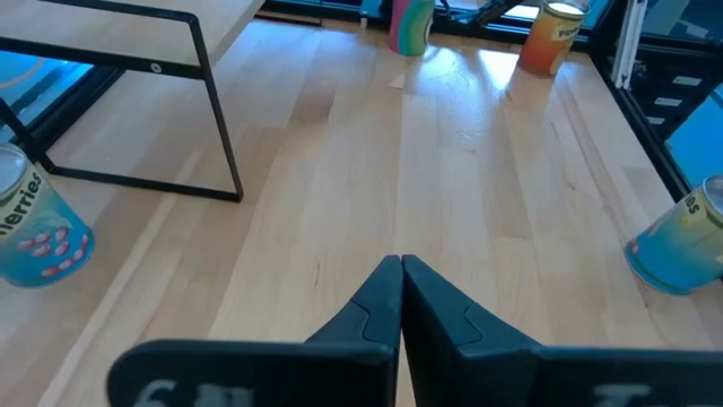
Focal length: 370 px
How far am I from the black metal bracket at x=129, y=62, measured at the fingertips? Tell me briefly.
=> Approximately 10.6in.
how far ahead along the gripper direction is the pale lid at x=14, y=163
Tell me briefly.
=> 6.1in in the pointing direction.
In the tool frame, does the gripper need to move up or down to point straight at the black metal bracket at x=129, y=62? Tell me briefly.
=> Go up.
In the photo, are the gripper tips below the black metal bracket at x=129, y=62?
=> Yes.
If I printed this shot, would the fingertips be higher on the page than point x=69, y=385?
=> Yes.
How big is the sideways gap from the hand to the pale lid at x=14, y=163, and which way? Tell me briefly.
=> Roughly 10.3in to the left.
